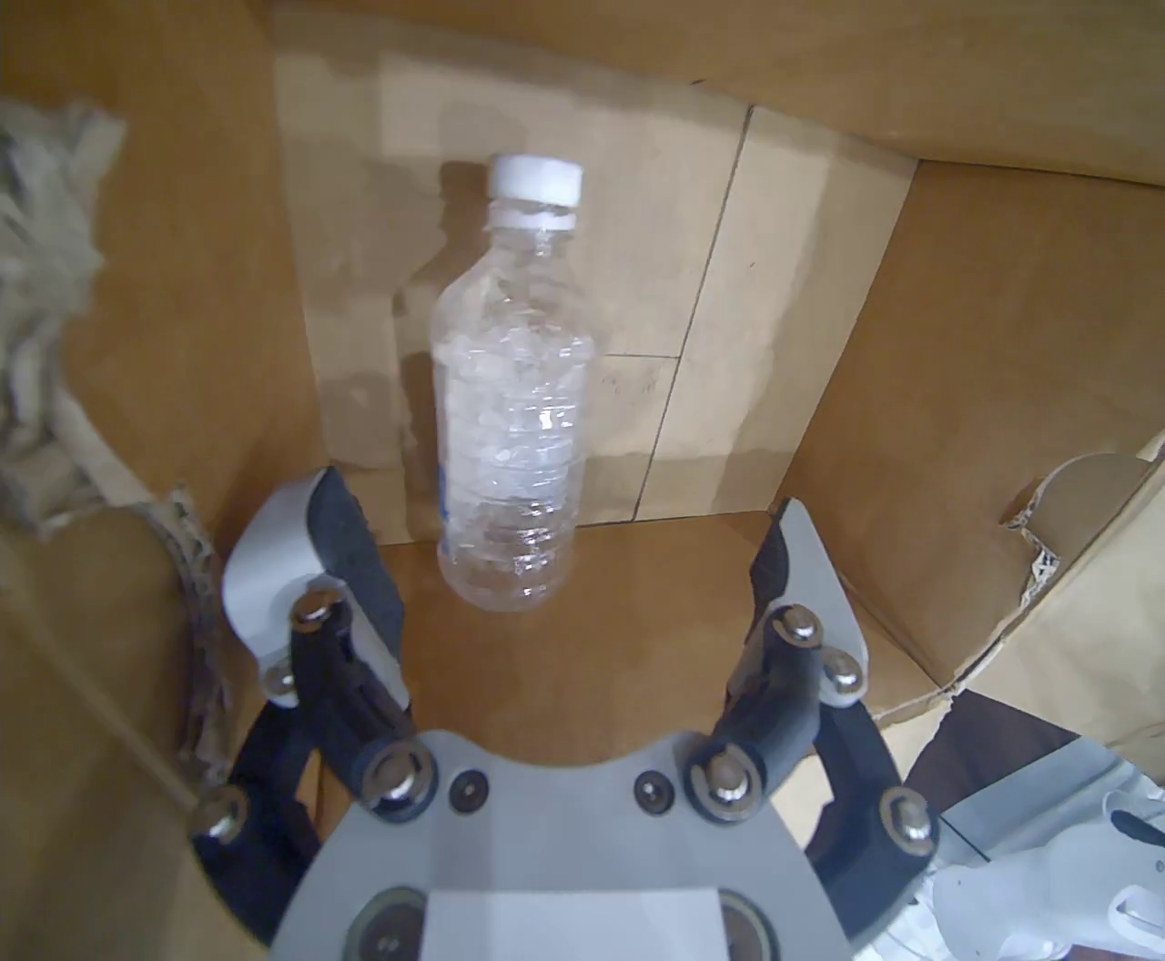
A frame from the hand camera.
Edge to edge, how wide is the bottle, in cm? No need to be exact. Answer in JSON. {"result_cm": 6}
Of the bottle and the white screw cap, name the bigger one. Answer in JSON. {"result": "bottle"}
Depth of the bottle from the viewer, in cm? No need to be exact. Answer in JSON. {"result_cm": 15}
